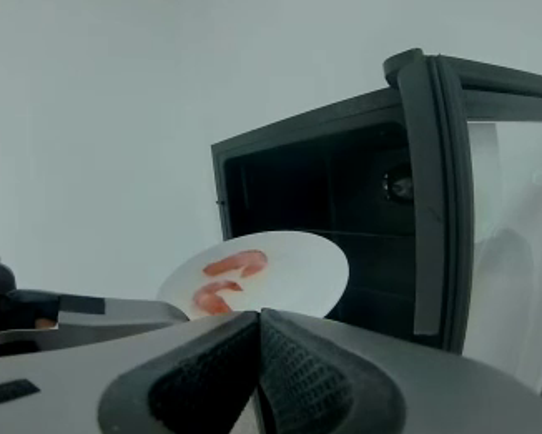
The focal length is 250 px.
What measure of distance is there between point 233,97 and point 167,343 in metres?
0.90

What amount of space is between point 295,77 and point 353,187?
351 mm

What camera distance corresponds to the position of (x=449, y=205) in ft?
0.52

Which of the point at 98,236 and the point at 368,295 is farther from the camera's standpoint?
the point at 98,236

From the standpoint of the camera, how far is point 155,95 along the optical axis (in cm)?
94.9

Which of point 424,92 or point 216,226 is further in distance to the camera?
point 216,226

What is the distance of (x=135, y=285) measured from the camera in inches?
37.70

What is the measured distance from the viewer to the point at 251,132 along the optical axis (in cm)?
36.7

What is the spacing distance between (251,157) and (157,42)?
3.241 feet

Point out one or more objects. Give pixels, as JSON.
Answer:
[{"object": "plate", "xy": [260, 273]}]

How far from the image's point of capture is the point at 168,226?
1.04 metres

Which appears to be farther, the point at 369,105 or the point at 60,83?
the point at 60,83

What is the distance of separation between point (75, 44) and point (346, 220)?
47.28 inches

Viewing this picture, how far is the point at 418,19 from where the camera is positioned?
369 mm

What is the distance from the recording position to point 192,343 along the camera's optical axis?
0.08m

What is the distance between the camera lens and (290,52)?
0.63 m

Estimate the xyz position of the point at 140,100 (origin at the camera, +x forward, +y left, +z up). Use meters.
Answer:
(0.911, 0.554, 0.485)

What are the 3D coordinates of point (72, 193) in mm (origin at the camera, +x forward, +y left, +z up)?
(778, 738, 69)
